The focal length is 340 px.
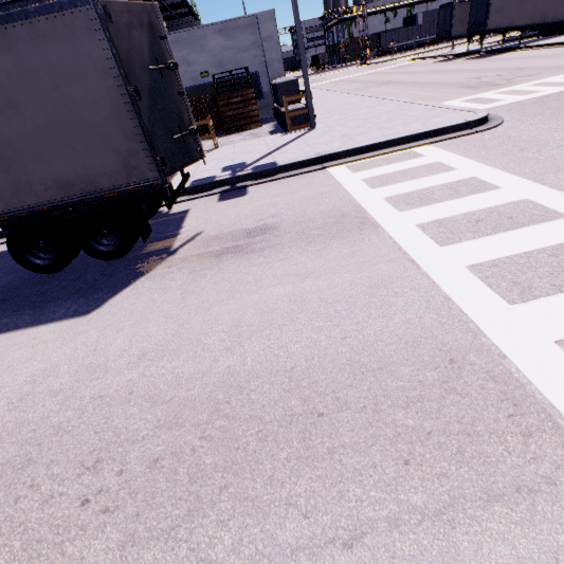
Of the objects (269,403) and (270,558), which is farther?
(269,403)

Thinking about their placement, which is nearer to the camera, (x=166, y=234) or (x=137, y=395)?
(x=137, y=395)

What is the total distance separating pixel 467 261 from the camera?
427 centimetres

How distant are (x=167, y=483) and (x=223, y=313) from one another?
2.07 meters

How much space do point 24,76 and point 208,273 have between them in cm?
398

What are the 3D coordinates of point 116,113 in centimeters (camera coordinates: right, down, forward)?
(-263, -270, 534)

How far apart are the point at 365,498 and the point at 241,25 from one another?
2160cm

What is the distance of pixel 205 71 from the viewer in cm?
1836

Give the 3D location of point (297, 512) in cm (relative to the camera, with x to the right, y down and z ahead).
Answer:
(11, 155, 235)

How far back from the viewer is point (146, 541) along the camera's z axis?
2407mm

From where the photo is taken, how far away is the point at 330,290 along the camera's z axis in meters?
4.37

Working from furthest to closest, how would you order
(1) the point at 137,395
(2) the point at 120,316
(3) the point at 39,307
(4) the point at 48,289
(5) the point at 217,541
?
(4) the point at 48,289 → (3) the point at 39,307 → (2) the point at 120,316 → (1) the point at 137,395 → (5) the point at 217,541

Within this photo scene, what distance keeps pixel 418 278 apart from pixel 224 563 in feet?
11.1

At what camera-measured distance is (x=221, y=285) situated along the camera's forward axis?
199 inches

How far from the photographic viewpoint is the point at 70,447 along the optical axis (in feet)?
10.5

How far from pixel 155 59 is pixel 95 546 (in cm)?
646

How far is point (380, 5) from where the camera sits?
75.5m

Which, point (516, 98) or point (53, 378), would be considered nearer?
point (53, 378)

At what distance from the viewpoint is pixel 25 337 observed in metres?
4.97

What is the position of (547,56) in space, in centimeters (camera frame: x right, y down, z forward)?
(1597, -1358, 1951)

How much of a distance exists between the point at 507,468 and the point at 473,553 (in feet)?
1.98

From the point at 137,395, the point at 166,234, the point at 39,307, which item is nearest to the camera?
the point at 137,395

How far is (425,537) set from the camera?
2089 millimetres
